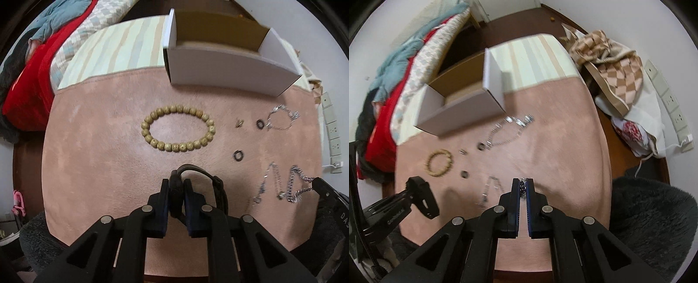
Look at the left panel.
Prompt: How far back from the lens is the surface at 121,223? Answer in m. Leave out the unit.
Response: 0.063

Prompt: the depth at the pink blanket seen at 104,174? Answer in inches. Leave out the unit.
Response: 6.3

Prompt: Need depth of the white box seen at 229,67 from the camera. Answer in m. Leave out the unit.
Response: 0.138

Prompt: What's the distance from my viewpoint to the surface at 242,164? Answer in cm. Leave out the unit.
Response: 15.3

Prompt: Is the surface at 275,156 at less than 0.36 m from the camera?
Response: Yes.

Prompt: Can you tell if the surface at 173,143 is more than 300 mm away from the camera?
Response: No.

